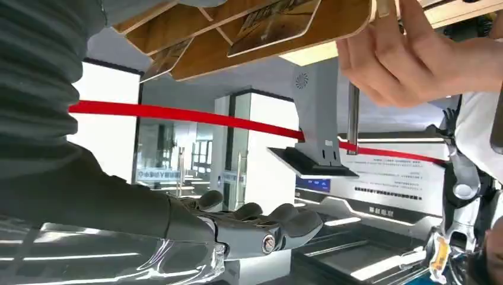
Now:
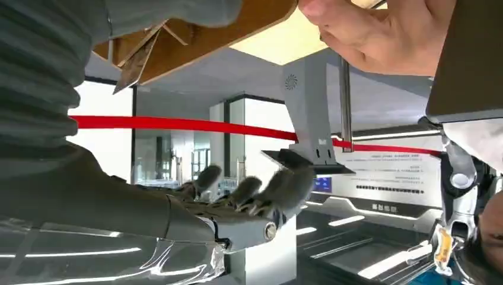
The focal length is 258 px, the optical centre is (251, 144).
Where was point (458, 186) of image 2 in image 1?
[461, 196]
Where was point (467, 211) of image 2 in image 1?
[467, 221]
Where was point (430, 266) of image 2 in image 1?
[422, 272]
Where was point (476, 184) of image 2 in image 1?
[478, 196]
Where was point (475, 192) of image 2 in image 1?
[477, 204]
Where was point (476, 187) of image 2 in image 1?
[478, 199]
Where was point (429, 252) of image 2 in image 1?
[422, 258]
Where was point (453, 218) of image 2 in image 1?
[452, 228]
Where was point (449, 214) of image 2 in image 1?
[449, 223]
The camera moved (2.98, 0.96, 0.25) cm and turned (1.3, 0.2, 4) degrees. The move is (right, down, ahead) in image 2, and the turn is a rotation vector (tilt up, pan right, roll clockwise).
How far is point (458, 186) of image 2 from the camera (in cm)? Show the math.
Same point in image 1: (461, 196)
Lens distortion: small
With the camera's turn undone = (461, 196) rotated by (-1.3, -0.2, -4) degrees = (464, 187)
Disparity in x = 464 − 458 = 6 px, too small to triangulate
Depth by eye ≈ 142.7 cm
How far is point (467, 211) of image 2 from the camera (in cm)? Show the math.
Same point in image 1: (467, 221)
Lens distortion: small
With the camera's turn undone = (467, 221) rotated by (-1.3, -0.2, -4) degrees = (472, 212)
Disparity in x = 472 − 467 = 5 px, too small to triangulate
Depth by eye ≈ 141.0 cm
